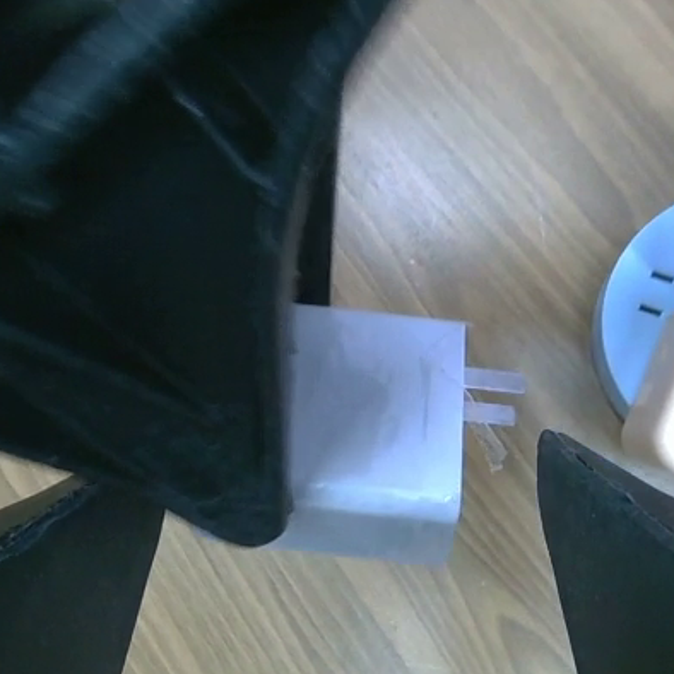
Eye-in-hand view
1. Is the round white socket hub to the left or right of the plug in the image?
right
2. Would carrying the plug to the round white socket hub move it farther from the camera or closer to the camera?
farther
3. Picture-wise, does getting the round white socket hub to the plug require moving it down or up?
down
